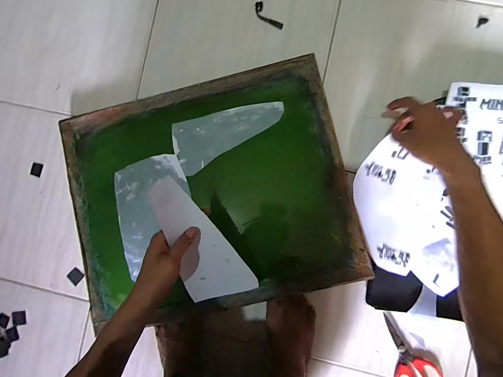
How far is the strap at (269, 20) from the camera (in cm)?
56.1
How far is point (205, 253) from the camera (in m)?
0.40
